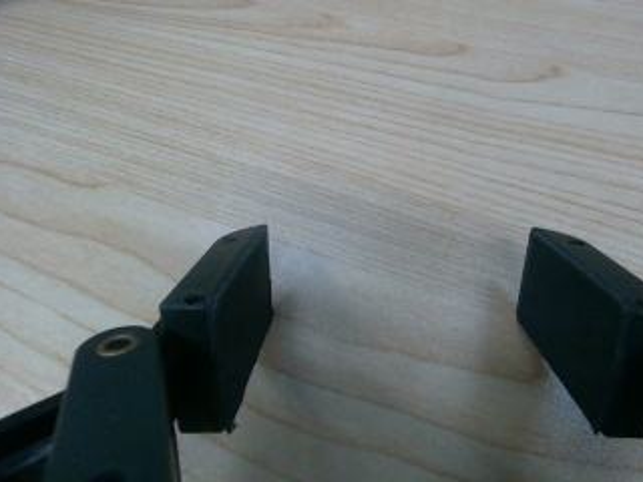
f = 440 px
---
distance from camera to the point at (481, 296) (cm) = 11
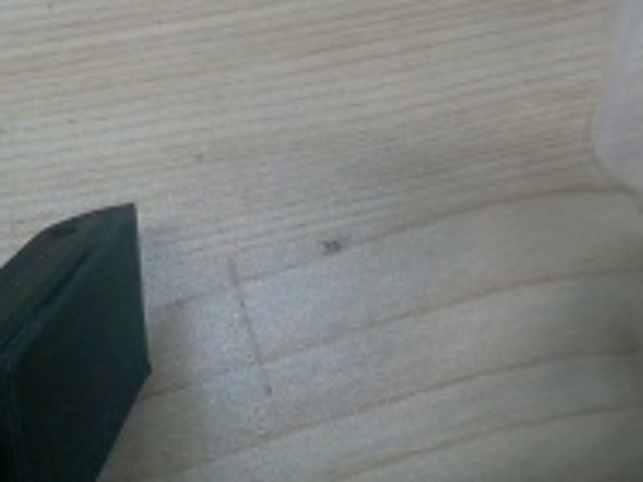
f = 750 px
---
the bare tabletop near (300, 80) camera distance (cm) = 13
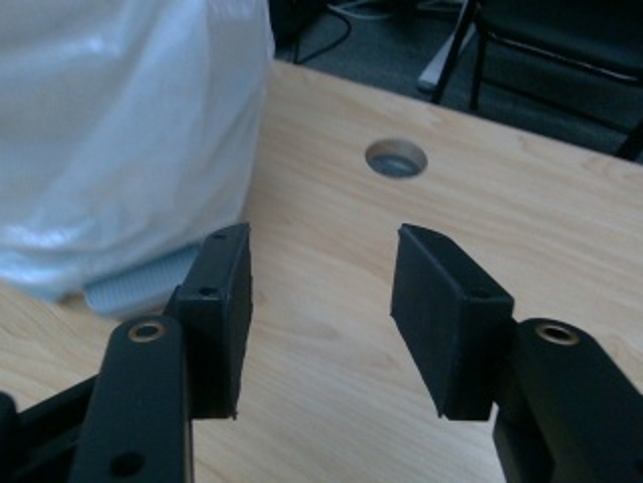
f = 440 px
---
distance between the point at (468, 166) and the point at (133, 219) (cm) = 26
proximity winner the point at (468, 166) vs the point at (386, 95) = point at (468, 166)
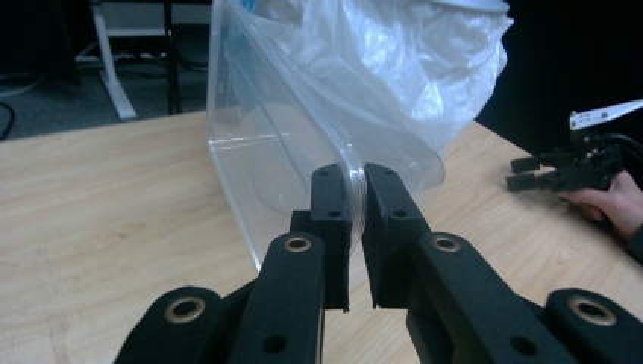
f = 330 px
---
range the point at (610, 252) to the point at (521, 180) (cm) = 14
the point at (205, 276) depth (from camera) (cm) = 30
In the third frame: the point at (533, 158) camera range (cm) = 37
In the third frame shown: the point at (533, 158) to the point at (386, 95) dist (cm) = 14
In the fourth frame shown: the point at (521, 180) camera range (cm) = 49
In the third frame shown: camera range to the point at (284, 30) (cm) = 167
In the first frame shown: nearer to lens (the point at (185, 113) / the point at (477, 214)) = point at (477, 214)
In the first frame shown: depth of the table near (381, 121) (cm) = 14
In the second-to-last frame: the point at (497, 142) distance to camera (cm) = 38
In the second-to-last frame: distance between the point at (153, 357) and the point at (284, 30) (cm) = 181
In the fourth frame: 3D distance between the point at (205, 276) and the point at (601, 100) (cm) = 130
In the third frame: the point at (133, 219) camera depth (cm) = 20
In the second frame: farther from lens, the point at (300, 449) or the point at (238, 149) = point at (238, 149)
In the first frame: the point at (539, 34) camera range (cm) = 16
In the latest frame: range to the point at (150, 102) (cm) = 166
